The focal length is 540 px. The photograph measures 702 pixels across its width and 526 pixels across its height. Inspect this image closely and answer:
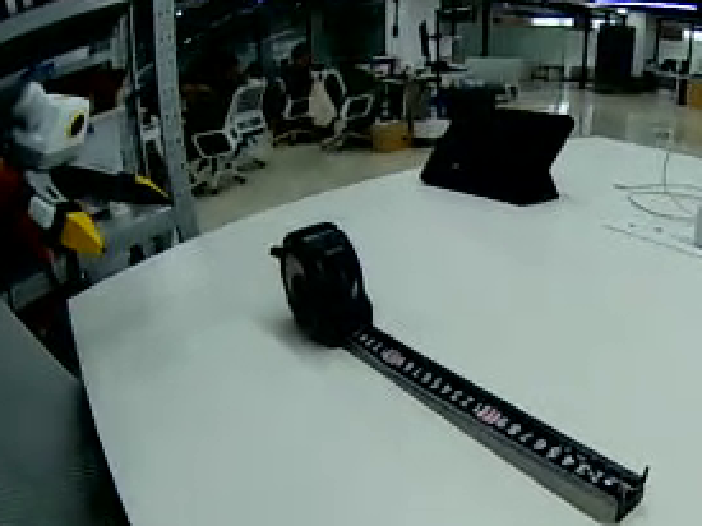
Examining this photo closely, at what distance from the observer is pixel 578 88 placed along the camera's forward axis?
19.118ft

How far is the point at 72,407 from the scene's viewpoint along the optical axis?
0.430m

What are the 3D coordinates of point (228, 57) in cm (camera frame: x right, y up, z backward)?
(-149.1, 232.4, -572.8)

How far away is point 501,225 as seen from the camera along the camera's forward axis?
2.081 ft

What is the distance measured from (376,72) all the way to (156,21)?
482.9cm

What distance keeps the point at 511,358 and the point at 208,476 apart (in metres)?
0.221

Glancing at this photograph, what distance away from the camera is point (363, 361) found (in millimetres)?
395

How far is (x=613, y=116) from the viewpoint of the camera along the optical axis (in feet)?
16.882

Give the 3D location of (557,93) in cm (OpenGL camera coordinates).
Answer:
(216.9, 204.5, -574.1)

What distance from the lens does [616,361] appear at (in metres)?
0.342

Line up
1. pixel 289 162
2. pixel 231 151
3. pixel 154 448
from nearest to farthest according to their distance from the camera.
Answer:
pixel 154 448 → pixel 231 151 → pixel 289 162

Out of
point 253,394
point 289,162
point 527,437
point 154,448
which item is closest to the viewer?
point 527,437

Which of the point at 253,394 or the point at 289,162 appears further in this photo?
the point at 289,162

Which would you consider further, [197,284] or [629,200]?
[629,200]

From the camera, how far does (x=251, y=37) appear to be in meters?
6.435

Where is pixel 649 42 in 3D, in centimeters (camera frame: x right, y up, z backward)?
(332.5, 299.6, -568.8)

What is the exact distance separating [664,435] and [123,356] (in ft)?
1.530

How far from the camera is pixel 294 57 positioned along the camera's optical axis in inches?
250.03

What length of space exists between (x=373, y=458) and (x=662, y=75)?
6.860 m

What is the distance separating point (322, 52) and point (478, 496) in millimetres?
6952

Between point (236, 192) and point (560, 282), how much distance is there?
14.418 feet

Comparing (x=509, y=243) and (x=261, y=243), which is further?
(x=261, y=243)

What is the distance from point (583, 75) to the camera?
579.1 cm
